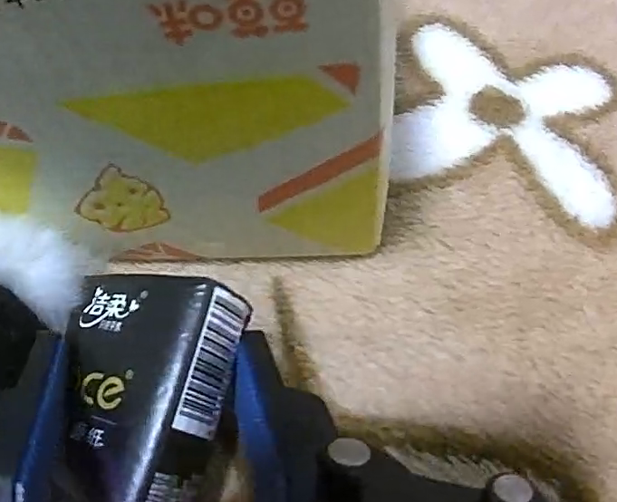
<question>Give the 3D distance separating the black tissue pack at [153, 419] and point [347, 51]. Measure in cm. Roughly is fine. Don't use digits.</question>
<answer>Eight centimetres</answer>
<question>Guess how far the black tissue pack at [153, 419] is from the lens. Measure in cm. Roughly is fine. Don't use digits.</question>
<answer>Ten centimetres</answer>
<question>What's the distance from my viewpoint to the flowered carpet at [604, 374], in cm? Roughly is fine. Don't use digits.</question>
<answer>Thirteen centimetres</answer>
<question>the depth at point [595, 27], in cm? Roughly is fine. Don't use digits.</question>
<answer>Eighteen centimetres</answer>
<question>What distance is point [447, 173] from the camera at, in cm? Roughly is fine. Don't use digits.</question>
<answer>Sixteen centimetres</answer>
